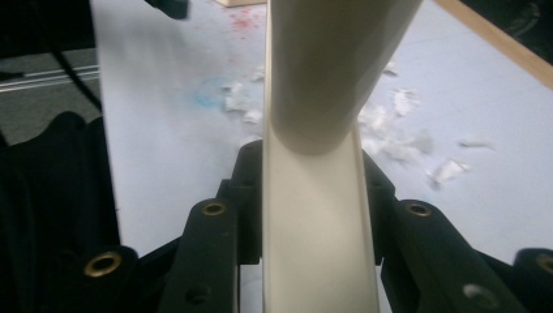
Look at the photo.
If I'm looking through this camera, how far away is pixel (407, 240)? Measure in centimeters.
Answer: 6.4 centimeters
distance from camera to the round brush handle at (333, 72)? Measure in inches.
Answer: 2.6 inches
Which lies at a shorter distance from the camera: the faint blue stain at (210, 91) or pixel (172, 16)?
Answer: Pixel (172, 16)
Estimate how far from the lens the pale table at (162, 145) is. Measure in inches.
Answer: 9.3 inches
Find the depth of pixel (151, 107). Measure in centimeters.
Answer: 26.0 centimeters
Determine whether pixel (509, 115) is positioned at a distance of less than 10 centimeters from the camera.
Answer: Nope
